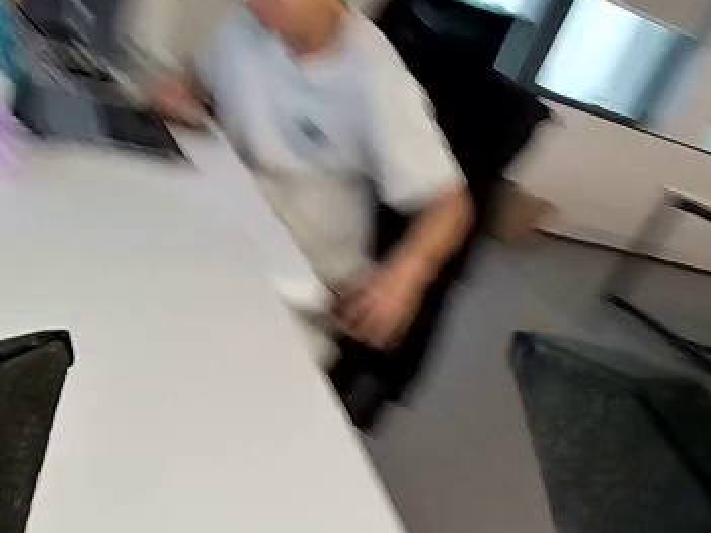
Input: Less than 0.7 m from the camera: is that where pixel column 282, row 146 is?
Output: no
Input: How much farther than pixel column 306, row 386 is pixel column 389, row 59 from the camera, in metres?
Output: 0.554
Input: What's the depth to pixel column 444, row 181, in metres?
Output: 0.928
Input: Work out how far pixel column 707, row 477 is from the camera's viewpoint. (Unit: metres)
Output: 0.061
